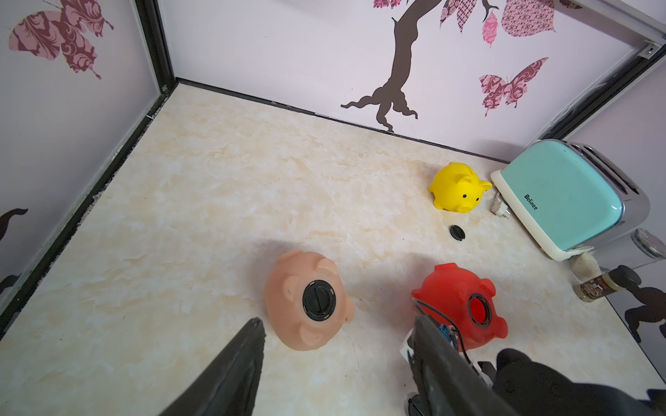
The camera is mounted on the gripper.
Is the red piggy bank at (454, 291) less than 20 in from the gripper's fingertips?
yes

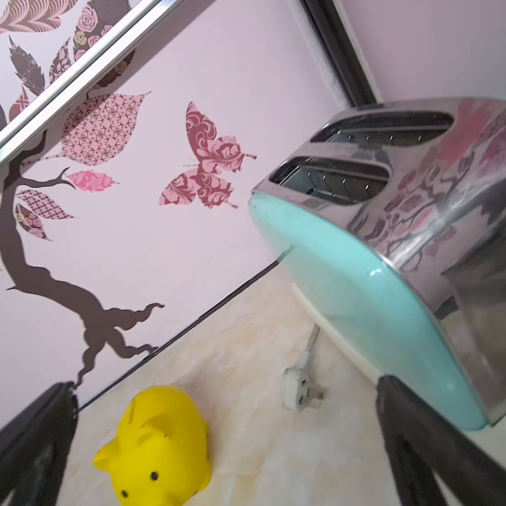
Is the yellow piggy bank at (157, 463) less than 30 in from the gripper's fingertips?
yes

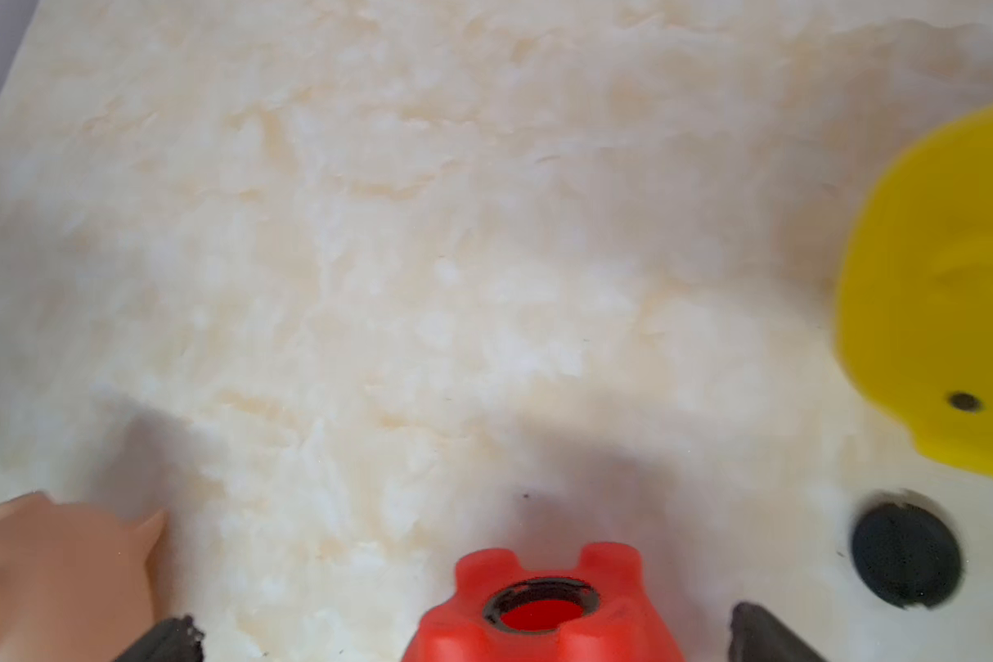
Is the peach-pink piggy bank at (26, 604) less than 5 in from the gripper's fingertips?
no

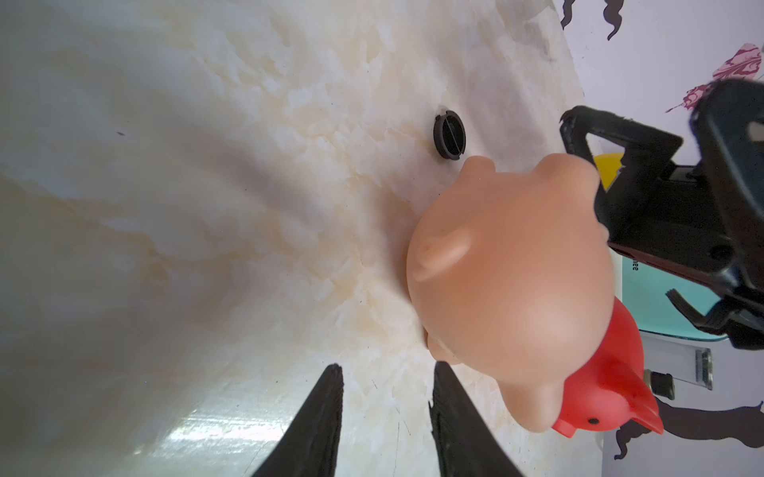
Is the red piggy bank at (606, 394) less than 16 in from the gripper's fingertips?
yes

